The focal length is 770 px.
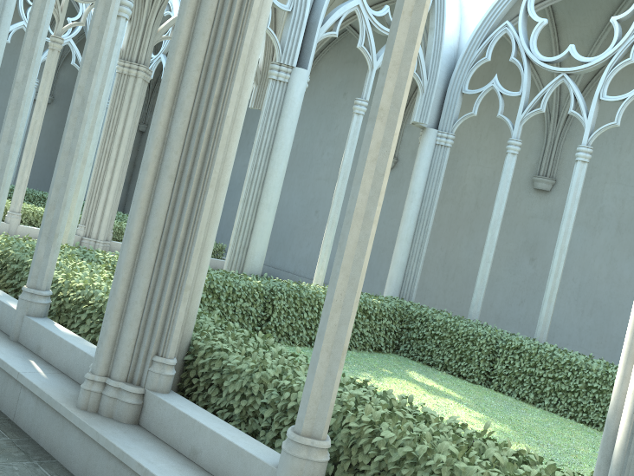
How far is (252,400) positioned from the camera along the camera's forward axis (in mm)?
4817

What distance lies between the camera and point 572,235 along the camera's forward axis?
16.6 m

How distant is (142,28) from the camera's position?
14.7 m

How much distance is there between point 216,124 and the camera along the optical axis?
4896 millimetres

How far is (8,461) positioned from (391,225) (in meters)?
16.0

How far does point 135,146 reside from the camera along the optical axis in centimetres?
2938

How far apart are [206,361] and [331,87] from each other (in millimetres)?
18208

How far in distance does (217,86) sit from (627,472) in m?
3.32

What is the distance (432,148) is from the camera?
14114 millimetres

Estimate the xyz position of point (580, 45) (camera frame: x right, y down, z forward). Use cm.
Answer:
(559, -408, 1626)

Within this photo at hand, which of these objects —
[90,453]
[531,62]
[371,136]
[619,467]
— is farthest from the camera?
[531,62]

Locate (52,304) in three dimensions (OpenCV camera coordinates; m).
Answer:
(-2.33, 0.59, 6.74)

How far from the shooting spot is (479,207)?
60.3 ft

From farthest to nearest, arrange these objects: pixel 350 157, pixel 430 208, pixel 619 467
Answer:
pixel 430 208
pixel 350 157
pixel 619 467

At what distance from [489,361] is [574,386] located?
1392mm

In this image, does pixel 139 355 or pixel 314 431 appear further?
pixel 139 355

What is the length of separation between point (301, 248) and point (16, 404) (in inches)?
670

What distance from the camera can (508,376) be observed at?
11.3 m

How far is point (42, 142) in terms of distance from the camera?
26814mm

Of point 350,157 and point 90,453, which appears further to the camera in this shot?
point 350,157

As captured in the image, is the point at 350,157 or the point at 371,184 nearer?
the point at 371,184

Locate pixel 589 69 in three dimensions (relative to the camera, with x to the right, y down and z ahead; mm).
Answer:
(4405, -2719, 12426)

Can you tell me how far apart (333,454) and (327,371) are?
71 centimetres
